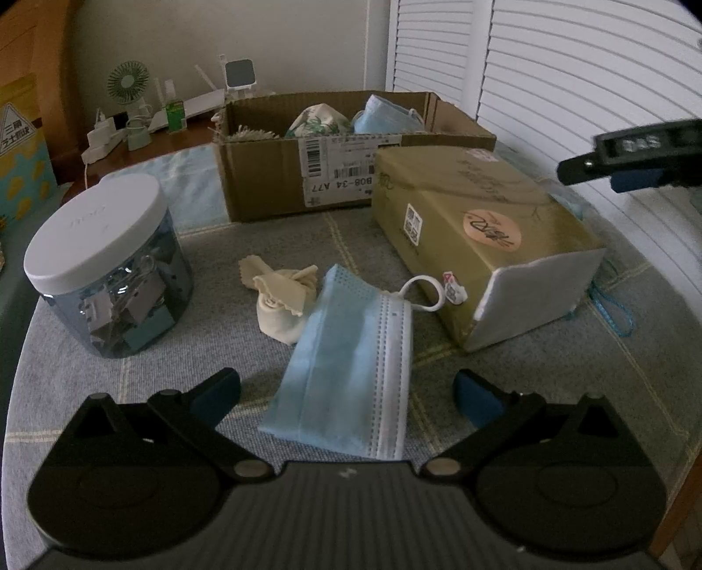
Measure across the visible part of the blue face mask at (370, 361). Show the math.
Actual size ≈ 4.8 cm
Edge pixels: (297, 342), (410, 372)
Apparent size = √((410 − 297)² + (372 − 342)²) = 117 px
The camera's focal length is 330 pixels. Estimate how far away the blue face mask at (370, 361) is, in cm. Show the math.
Distance from the camera = focal length × actual size ÷ apparent size = 330 × 4.8 ÷ 117 = 13.5 cm
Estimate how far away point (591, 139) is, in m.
0.276
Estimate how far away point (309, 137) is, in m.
0.201
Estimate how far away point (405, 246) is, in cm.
19.5
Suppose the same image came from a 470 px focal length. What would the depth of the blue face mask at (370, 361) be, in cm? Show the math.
Distance from the camera = focal length × actual size ÷ apparent size = 470 × 4.8 ÷ 117 = 19.3 cm
